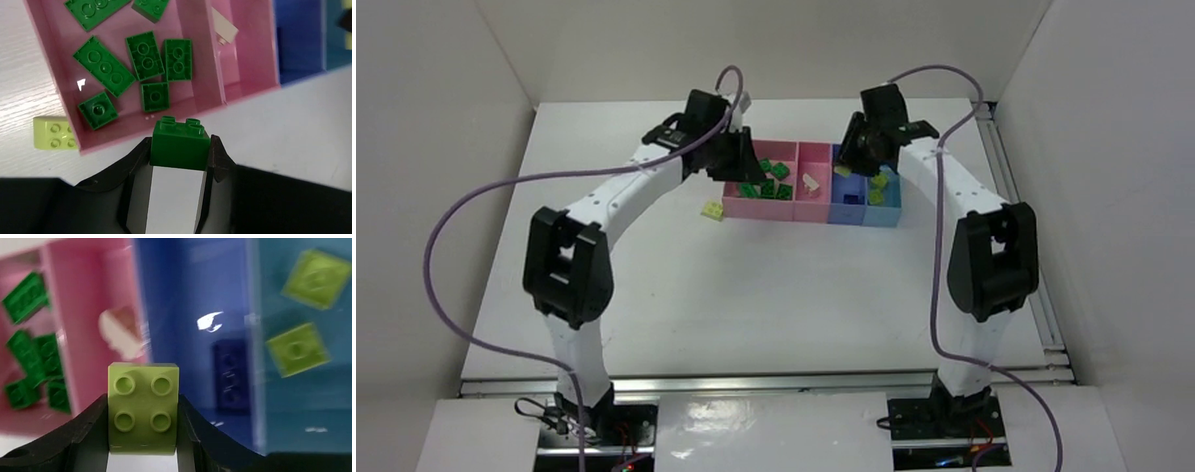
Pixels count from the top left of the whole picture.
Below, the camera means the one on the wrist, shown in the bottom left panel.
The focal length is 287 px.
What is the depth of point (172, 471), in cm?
30.8
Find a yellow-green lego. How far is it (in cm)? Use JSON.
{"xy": [142, 405], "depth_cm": 12.7}
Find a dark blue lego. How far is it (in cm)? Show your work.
Position in the image: (231, 374)
Endpoints: (228, 339), (234, 414)
Apparent size = sqrt((234 - 228)^2 + (414 - 339)^2) = 75 px
True size: about 6.6 cm
Depth = focal length * true size / apparent size = 287 * 6.6 / 75 = 25.3 cm
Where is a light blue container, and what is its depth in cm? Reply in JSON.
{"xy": [351, 339], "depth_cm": 21.2}
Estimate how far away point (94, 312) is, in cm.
26.2
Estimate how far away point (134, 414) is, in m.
0.127
